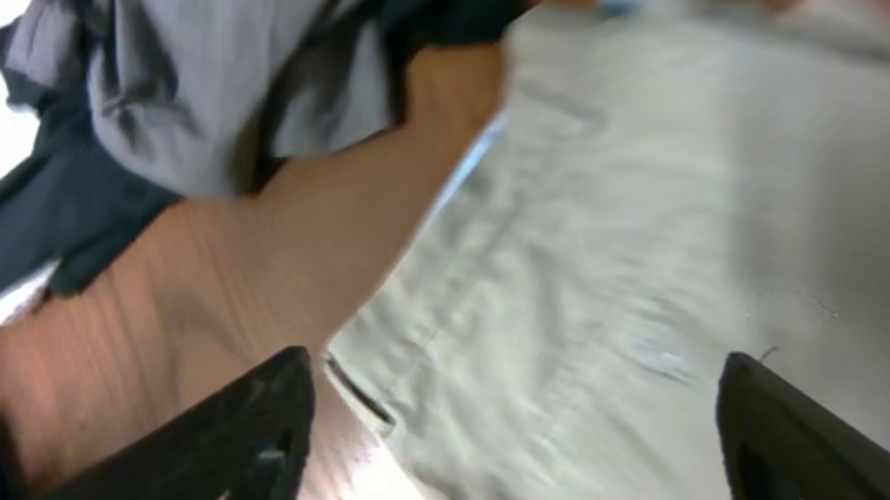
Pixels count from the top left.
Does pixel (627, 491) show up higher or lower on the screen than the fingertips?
Pixel (627, 491) is lower in the 2D image.
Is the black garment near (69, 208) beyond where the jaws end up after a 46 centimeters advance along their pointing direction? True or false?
false
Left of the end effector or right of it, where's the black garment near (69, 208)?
Left, judging by the image.
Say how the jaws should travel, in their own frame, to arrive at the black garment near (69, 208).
It's 30.6 centimeters to the left, 9.7 centimeters down and 26.4 centimeters forward in the gripper's frame.
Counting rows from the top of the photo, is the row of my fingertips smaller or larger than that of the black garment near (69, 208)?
The row number is larger for the fingertips.
